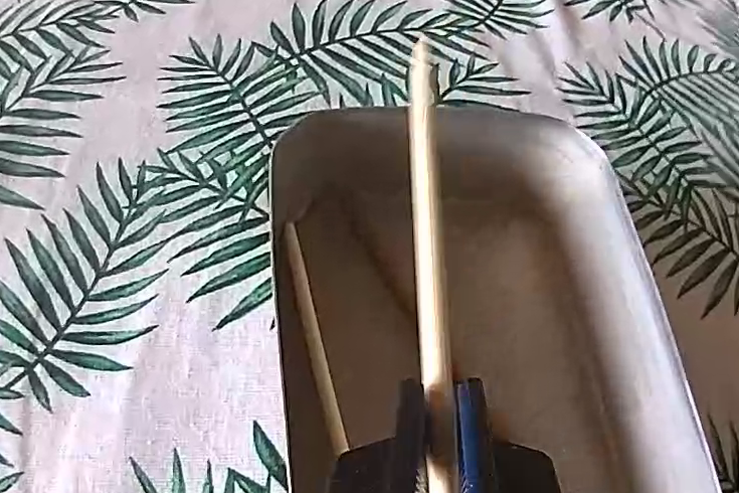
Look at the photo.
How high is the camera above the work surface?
20.8 cm
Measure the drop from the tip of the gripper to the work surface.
8.3 cm
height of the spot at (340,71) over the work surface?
0.0 cm
